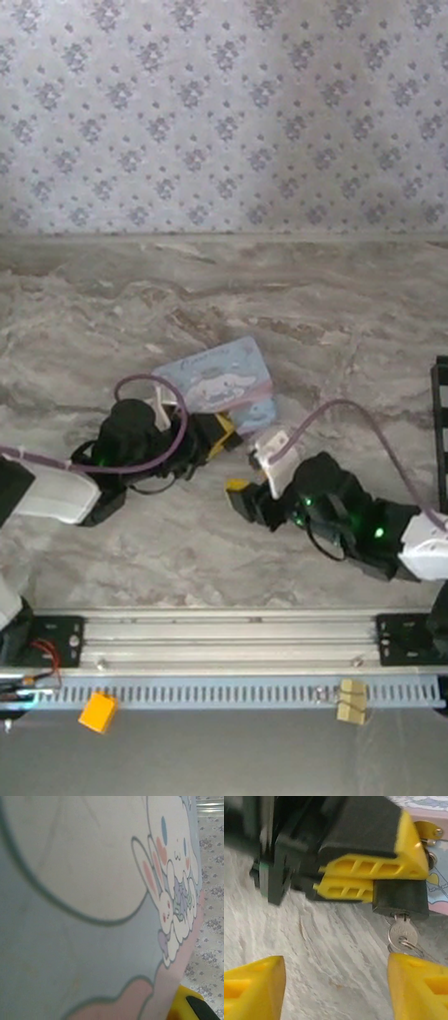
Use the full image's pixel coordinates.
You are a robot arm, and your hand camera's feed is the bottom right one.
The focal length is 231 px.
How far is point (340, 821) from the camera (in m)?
0.11
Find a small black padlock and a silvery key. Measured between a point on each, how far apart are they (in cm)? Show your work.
Small black padlock: at (399, 897), depth: about 12.8 cm
Silvery key: at (399, 932), depth: about 12.4 cm
Offset in the image plane: about 1.8 cm
Depth offset = 12.8 - 12.4 = 0.4 cm
Total distance = sqrt(offset in the image plane^2 + depth offset^2) = sqrt(1.8^2 + 0.4^2) = 1.8 cm
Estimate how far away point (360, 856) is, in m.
0.11
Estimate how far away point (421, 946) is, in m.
0.20
